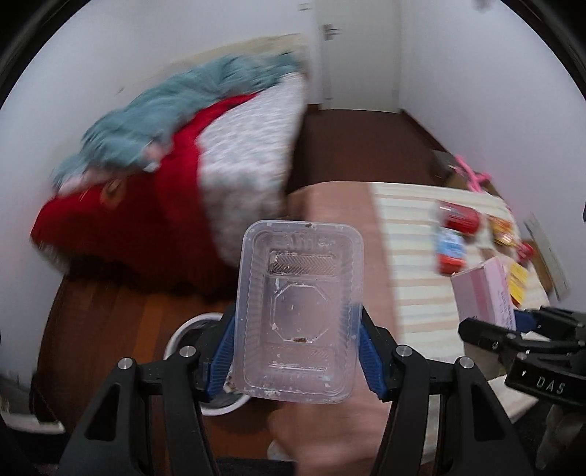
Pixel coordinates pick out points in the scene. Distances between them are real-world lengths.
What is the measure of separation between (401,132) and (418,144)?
241 mm

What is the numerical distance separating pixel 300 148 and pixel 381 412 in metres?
1.643

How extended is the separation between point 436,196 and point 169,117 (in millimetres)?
1000

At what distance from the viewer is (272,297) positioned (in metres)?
0.120

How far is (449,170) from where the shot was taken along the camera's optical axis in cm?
111.1

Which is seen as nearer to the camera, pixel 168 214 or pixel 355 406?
pixel 355 406

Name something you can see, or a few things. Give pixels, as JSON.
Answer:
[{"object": "clear plastic food container", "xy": [299, 315]}]

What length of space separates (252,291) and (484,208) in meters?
0.650

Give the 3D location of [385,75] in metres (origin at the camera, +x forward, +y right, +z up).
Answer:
(1.769, 0.990, 1.895)

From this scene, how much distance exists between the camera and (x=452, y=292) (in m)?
0.324

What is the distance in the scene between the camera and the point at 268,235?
11.9cm

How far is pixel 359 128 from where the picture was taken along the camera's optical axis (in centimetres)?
177.5

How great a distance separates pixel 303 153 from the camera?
4.873ft

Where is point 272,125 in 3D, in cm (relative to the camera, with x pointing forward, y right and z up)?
(70.7, -7.8, 43.9)

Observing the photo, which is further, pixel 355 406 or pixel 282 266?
pixel 355 406

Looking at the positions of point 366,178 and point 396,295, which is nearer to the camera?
point 396,295

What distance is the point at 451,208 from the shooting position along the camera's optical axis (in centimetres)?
37.0

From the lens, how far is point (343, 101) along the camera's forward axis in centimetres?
209.8
